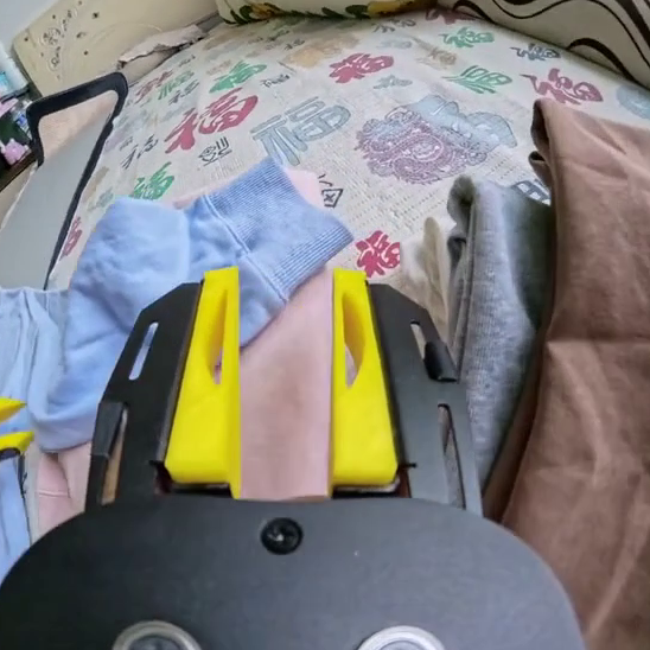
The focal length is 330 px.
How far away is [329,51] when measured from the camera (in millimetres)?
573

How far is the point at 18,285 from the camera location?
0.50m

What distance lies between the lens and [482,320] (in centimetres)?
14.3

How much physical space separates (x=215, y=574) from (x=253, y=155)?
49.5 cm

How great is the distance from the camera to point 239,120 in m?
0.51

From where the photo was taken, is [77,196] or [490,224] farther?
[77,196]

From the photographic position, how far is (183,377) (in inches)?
3.04

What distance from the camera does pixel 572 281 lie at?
120 millimetres

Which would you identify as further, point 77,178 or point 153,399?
point 77,178

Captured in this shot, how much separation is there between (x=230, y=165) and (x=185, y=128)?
0.25 m

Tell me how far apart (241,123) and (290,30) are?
58.7 cm

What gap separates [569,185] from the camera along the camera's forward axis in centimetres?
12.4

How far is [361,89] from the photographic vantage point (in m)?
0.45

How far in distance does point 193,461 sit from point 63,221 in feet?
2.55

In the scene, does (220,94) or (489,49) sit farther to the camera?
(220,94)

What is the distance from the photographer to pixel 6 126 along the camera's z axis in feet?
3.33

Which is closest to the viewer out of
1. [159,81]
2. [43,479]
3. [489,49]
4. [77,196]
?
[43,479]

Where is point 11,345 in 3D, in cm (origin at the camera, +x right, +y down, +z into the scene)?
(-51.4, 5.5, 40.1)

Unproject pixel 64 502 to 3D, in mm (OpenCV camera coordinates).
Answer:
(-245, 186, 242)

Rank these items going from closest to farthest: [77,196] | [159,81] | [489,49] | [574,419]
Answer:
[574,419]
[489,49]
[77,196]
[159,81]

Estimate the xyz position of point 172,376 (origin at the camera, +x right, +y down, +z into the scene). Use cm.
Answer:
(-3.7, 1.3, 7.6)

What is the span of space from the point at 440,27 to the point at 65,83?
6.398 feet

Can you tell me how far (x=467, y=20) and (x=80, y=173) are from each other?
1.04 meters
